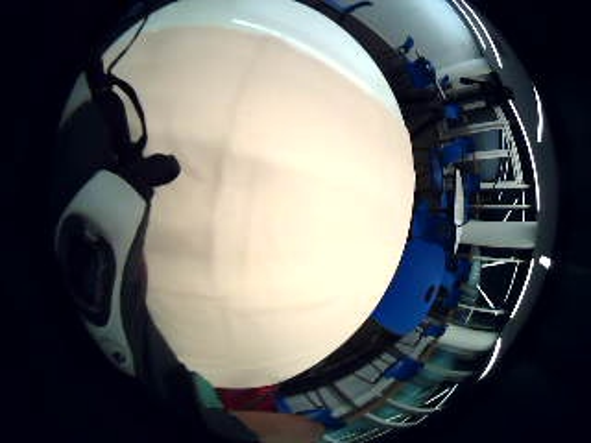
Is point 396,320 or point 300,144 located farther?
point 396,320

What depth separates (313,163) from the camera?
16.4 centimetres

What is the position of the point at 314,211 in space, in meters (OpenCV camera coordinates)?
(0.018, -0.002, 0.173)

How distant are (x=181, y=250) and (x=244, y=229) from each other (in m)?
0.07

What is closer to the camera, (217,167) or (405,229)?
(217,167)

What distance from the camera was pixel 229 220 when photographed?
0.436ft

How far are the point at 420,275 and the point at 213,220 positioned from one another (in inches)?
25.50

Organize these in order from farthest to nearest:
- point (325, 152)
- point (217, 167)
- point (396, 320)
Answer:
point (396, 320) → point (325, 152) → point (217, 167)

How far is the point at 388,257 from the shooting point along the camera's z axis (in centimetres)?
26.9

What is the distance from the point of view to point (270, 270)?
157mm

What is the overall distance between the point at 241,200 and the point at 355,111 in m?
0.22

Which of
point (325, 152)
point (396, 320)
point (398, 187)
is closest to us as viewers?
point (325, 152)

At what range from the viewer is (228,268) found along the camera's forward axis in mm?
136

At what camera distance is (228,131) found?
0.12 metres

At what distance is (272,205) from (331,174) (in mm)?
88

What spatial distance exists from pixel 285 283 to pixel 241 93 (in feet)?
0.77

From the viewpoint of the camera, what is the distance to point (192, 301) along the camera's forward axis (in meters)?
0.12

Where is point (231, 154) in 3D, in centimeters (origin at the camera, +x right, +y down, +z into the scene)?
(-6.9, -6.0, 12.5)

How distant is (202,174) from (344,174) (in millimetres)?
174

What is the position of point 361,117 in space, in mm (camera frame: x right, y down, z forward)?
(102, -161, 191)

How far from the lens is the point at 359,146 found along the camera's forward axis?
0.19 meters

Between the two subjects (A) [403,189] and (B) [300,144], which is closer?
(B) [300,144]

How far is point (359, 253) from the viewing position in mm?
219
